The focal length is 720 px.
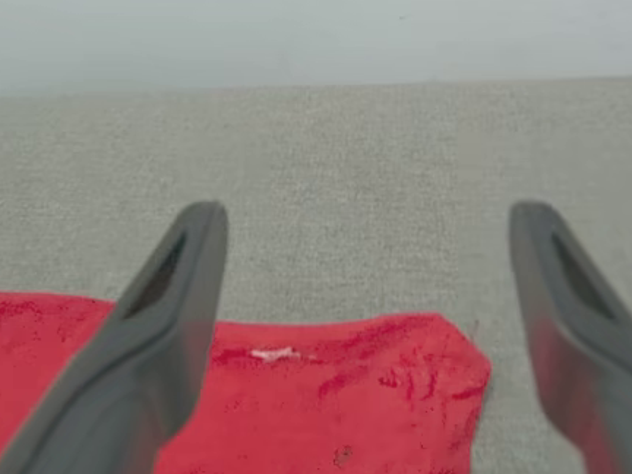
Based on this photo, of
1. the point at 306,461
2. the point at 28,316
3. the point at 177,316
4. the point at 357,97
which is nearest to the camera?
the point at 177,316

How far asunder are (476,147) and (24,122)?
11.39 inches

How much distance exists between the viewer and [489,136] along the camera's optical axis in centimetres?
38.3

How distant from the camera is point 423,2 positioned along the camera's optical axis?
1.879ft

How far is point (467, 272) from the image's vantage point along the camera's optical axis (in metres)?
0.30

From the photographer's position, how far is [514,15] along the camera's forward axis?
0.57 meters

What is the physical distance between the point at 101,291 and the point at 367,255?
0.12m

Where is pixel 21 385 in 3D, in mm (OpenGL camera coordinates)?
(-111, -55, -279)

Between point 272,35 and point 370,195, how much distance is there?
1.006 ft

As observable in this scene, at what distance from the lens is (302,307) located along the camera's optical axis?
295 mm

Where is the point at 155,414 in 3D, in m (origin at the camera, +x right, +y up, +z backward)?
(-0.017, -0.019, -0.081)

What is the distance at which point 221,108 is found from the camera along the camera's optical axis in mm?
448

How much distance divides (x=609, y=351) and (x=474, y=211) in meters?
0.26

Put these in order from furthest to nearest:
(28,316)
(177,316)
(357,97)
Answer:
1. (357,97)
2. (28,316)
3. (177,316)

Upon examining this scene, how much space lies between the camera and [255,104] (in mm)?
450

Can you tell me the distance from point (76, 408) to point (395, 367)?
19.0 cm

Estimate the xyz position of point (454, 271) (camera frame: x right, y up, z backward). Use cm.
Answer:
(5.9, -1.4, -30.2)

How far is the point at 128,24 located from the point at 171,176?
0.958 feet

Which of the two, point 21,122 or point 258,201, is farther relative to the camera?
point 21,122

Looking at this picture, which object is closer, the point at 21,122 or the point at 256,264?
the point at 256,264

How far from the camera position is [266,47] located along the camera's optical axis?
61.5 centimetres

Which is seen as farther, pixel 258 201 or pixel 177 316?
pixel 258 201

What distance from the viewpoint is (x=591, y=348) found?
78mm
